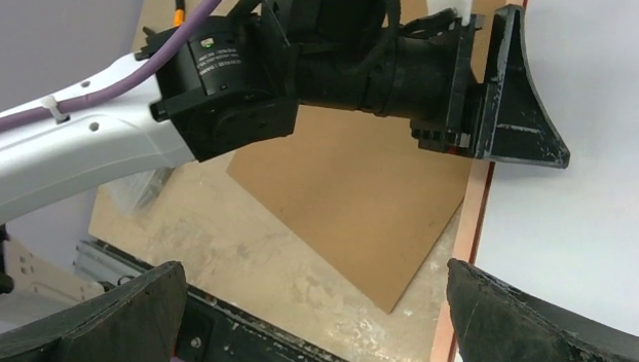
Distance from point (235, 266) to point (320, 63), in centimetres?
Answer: 37.6
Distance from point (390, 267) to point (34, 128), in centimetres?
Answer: 33.4
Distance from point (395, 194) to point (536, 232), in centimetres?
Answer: 14.2
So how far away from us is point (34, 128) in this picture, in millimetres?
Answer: 258
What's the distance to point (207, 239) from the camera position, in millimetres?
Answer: 628
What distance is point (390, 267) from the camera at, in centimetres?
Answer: 45.7
